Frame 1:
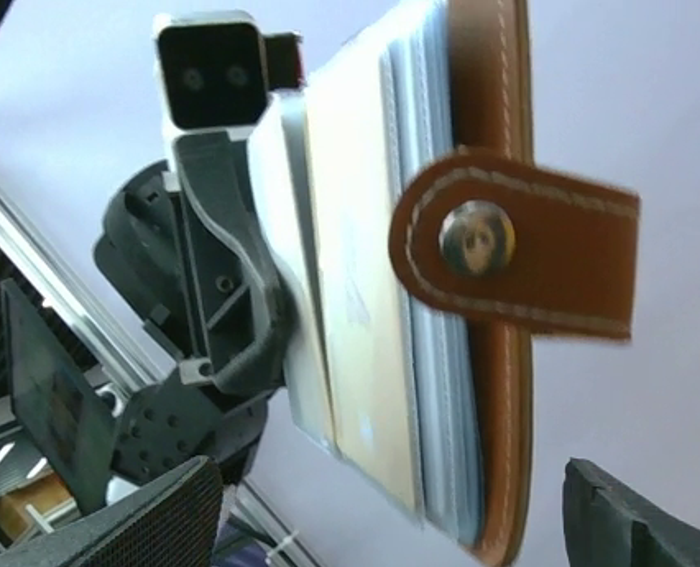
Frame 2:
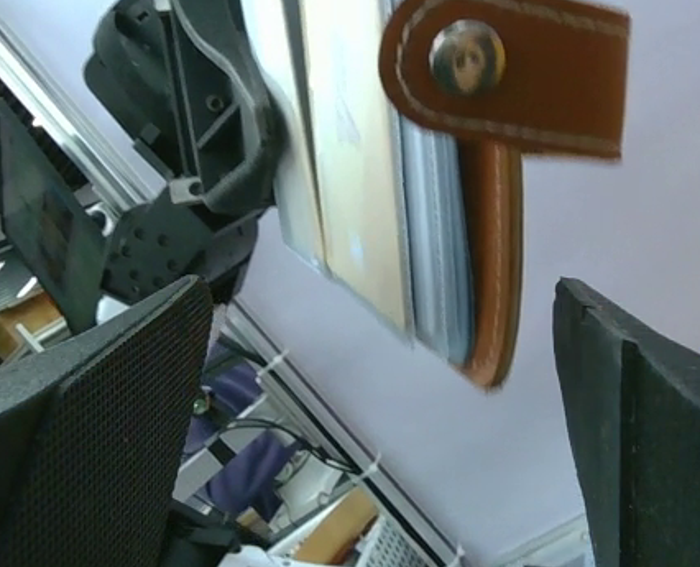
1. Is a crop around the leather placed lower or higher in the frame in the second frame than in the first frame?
higher
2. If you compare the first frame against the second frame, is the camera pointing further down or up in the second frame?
down
